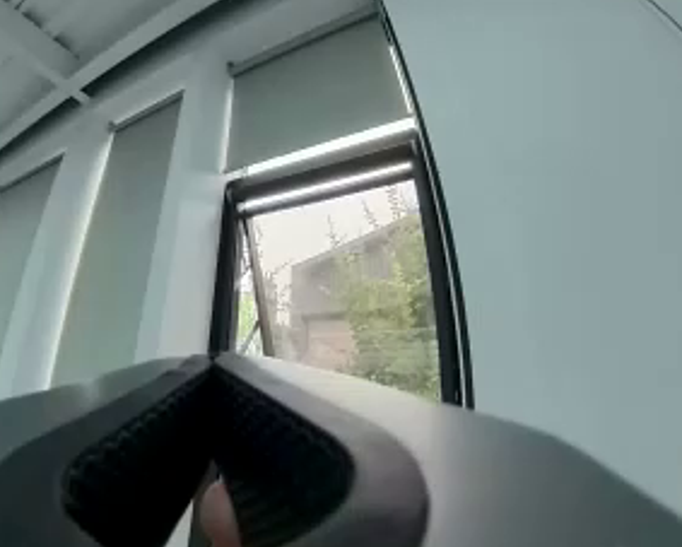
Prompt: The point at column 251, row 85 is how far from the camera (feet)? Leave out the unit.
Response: 4.4

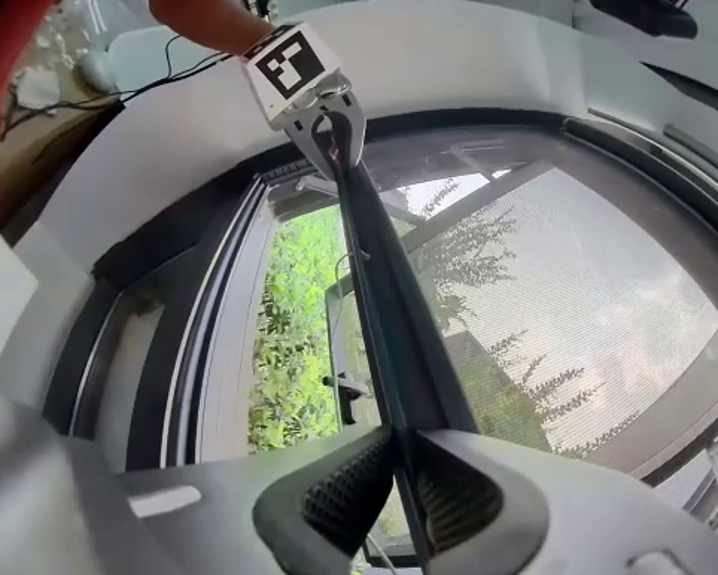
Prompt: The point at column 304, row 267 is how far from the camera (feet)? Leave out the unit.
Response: 2.9

